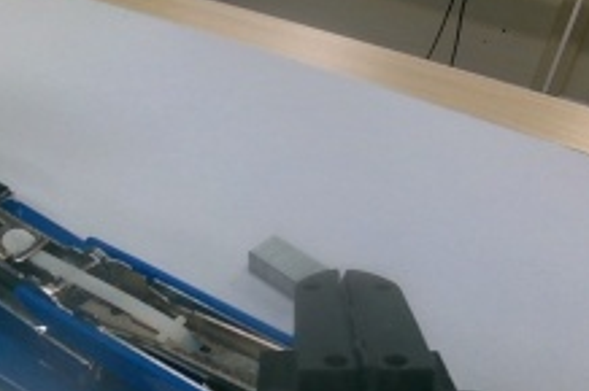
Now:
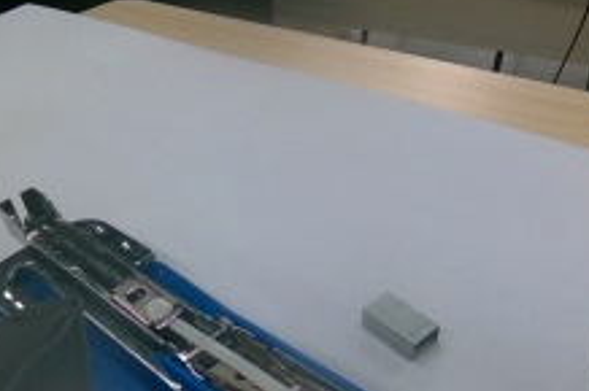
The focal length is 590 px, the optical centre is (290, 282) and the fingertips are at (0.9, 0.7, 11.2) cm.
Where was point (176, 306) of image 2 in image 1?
[40, 238]
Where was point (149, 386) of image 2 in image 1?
[11, 334]
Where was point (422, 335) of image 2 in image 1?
[311, 278]
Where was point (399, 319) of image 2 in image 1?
[287, 263]
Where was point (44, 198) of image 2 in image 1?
out of view
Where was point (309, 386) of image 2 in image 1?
[196, 317]
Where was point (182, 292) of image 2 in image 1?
[45, 228]
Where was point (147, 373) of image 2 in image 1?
[8, 318]
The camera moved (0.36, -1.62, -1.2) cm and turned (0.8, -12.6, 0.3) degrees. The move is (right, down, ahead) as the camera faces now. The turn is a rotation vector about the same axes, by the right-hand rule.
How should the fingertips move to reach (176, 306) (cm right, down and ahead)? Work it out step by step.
Same point in image 1: (40, 238)
Lens distortion: small
Corrected for the turn = (40, 238) rotated by (-0.8, 12.6, -0.3) degrees = (182, 250)
Disparity in y = 250 - 306 = -56 px
Pixels from centre = 250 - 282 = -32 px
Depth = (focal length · move down - pixels from centre · move ahead) / disparity = (590 · (-1.62) - (-32) · (-1.2)) / (-56) = (-955.8 - 38.4) / (-56) = -994.2 / (-56) = 17.8 cm
Right of the camera = (x - centre x) · depth / focal length = (176 - 290) · 17.8 / 590 = -3.4 cm
Down from the camera = (y - centre y) · depth / focal length = (306 - 282) · 17.8 / 590 = 0.7 cm
From the fingertips = (right, down, depth) - fingertips = (-3.4, 0.7, 17.8) - (0.9, 0.7, 11.2) = (-4.3, 0.0, 6.6) cm
Between the fingers? no
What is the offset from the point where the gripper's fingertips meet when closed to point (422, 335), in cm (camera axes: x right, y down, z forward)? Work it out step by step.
Same point in image 1: (311, 278)
Lens distortion: small
Corrected for the turn = (311, 278) rotated by (-0.8, 12.6, -0.3) degrees = (444, 286)
Disparity in y = 286 - 335 = -49 px
Pixels from centre = 286 - 282 = 4 px
Depth = (focal length · move down - pixels from centre · move ahead) / disparity = (590 · (-1.62) - 4 · (-1.2)) / (-49) = (-955.8 - (-4.8)) / (-49) = -951 / (-49) = 19.4 cm
Right of the camera = (x - centre x) · depth / focal length = (422 - 290) · 19.4 / 590 = 4.3 cm
Down from the camera = (y - centre y) · depth / focal length = (335 - 282) · 19.4 / 590 = 1.7 cm
From the fingertips = (right, down, depth) - fingertips = (4.3, 1.7, 19.4) - (0.9, 0.7, 11.2) = (3.4, 1.0, 8.2) cm
Between the fingers? no
